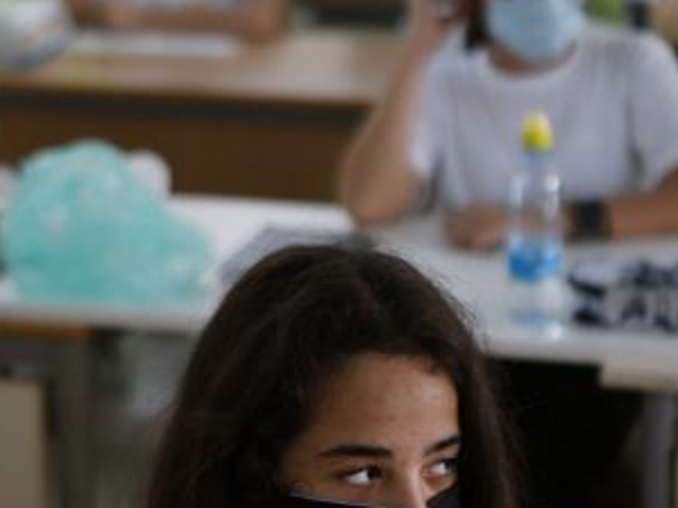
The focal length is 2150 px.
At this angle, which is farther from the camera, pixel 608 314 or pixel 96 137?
pixel 96 137

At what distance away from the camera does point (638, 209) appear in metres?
3.12

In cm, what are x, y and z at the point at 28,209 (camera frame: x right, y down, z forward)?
(-44, -6, 303)

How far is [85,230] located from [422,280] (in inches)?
53.3

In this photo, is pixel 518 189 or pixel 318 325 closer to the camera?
pixel 318 325

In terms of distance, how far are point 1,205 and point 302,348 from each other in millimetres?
1626

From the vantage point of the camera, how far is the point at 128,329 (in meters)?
2.92

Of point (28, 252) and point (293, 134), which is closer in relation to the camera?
point (28, 252)

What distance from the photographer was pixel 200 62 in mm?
4667

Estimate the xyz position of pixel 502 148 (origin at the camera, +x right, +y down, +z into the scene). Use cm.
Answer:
(25, -16, 326)

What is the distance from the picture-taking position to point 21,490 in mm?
2911

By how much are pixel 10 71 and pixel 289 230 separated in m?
1.58

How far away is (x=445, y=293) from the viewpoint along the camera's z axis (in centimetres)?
172

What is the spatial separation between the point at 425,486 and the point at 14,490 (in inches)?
54.0

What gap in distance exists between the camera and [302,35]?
16.5ft

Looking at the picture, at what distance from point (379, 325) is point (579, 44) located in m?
1.71

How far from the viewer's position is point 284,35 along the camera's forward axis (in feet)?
16.5

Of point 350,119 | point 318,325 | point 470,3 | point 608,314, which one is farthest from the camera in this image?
point 350,119

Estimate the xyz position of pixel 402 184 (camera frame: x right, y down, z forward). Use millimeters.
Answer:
(96, -104, 3250)

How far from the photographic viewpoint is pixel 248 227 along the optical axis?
130 inches

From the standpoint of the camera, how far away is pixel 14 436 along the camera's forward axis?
2.89 meters

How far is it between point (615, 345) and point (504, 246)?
43 cm

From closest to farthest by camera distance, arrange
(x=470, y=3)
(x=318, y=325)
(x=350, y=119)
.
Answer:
(x=318, y=325)
(x=470, y=3)
(x=350, y=119)
